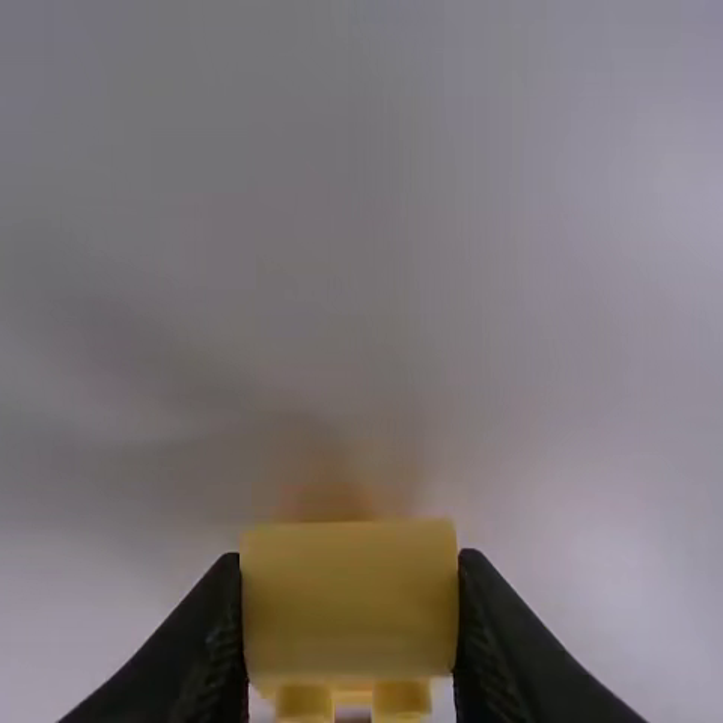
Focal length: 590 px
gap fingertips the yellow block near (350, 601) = 0.011 m
